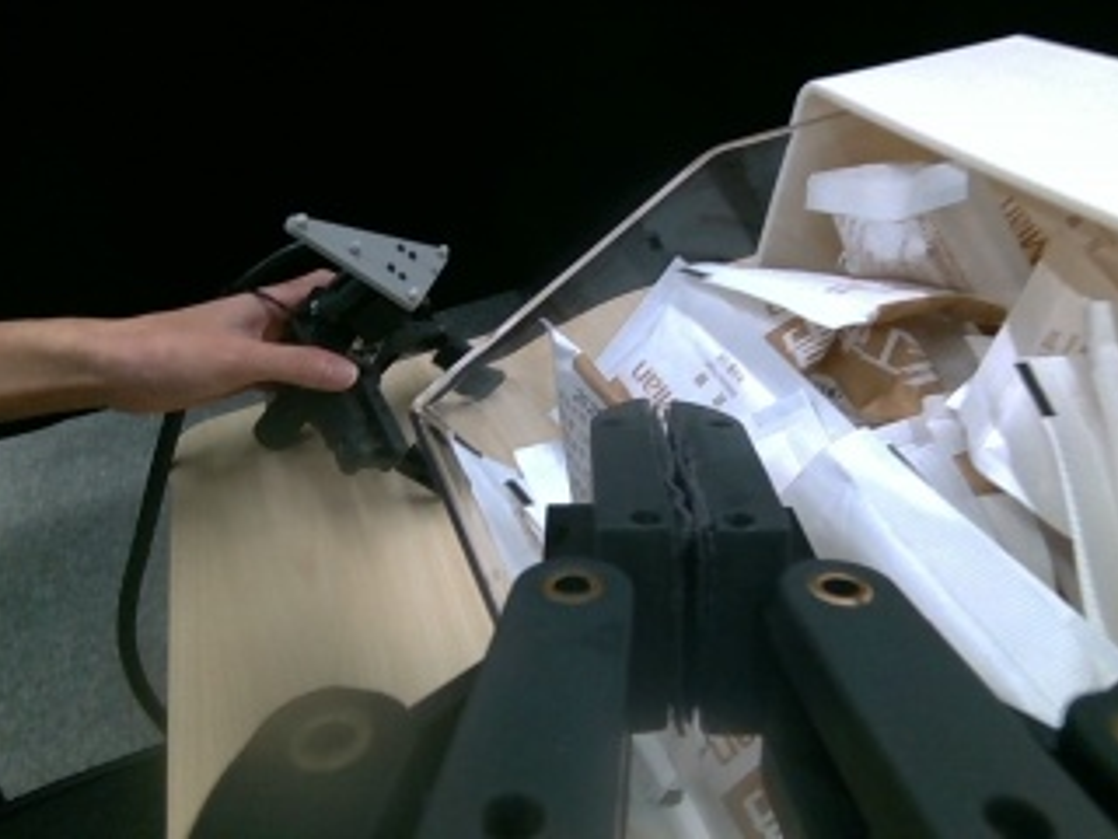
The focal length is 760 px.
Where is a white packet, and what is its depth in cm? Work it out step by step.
Location: (917, 211)
Opposite edges: (808, 199), (1017, 242)
Span in the image = √((1017 − 808)² + (242 − 199)²) = 213 px
Actual span ≈ 4.8 cm
Depth = focal length × actual span ÷ span in the image = 760 × 4.8 ÷ 213 = 17.1 cm
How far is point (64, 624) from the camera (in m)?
1.263
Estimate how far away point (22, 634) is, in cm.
125.3
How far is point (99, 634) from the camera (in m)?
1.241
